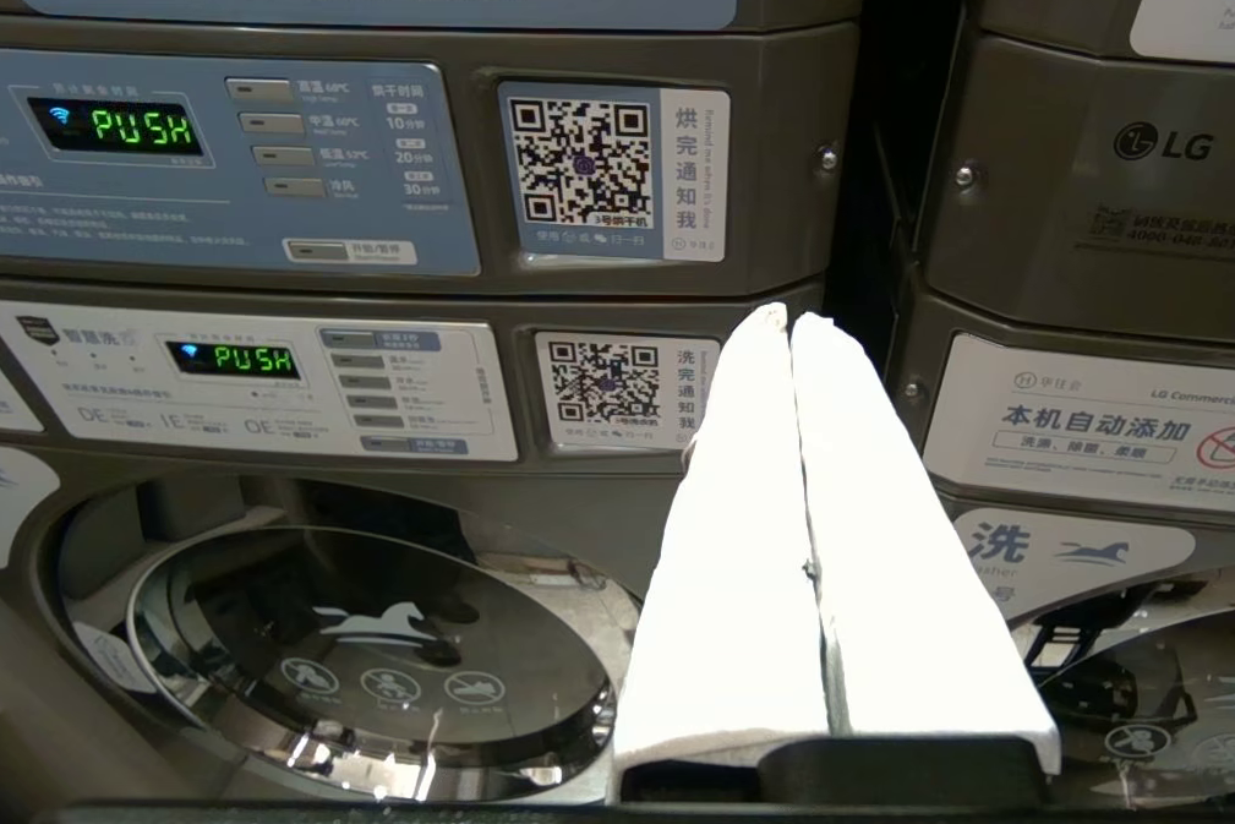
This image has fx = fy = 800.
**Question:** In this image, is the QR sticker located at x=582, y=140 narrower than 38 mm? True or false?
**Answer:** false

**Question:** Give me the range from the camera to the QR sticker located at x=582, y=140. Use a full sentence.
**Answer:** The estimated depth of the QR sticker located at x=582, y=140 from the camera is 35.3 cm.

